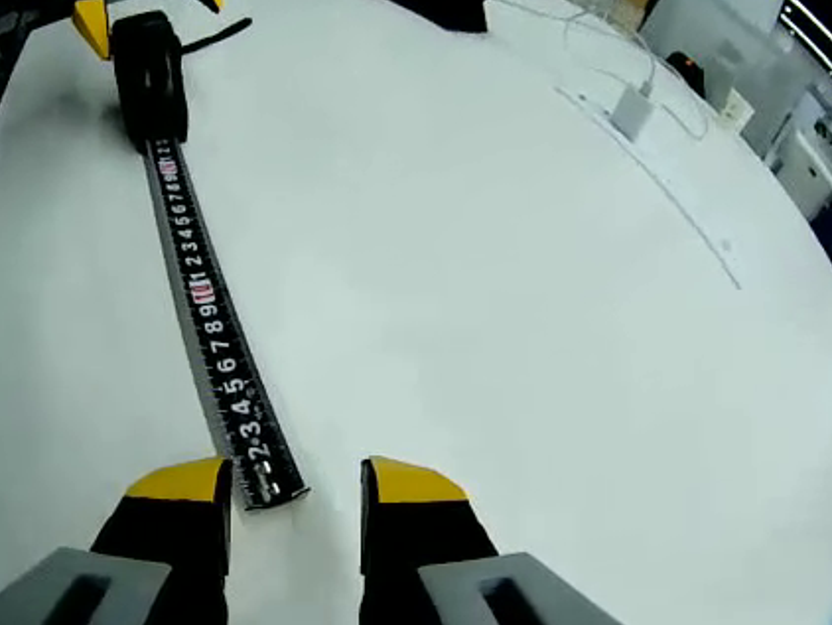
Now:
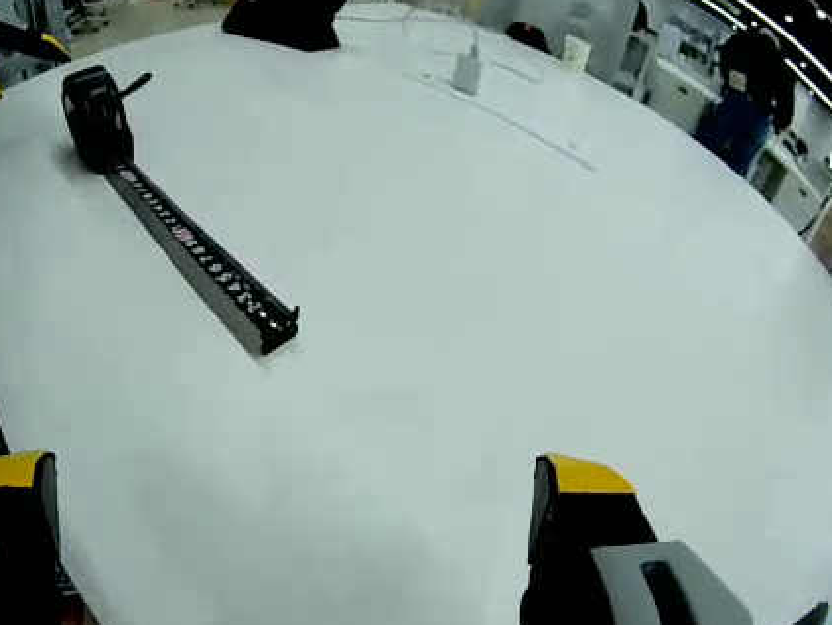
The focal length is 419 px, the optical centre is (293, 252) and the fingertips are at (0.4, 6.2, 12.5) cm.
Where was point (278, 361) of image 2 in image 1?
[269, 524]
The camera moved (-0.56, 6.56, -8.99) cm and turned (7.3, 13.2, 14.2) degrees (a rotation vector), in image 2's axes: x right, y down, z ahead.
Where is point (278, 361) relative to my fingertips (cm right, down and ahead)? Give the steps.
Same point in image 1: (269, 524)
Lens distortion: too large to triangulate
Depth ~ 21.9 cm
Right of the camera ~ -0.8 cm
Down from the camera ~ 5.9 cm
Offset = (right, down, depth) - fingertips = (-0.8, 5.9, 21.9) - (0.4, 6.2, 12.5) = (-1.2, -0.3, 9.4) cm
Would closing now pinch that exact spot? no
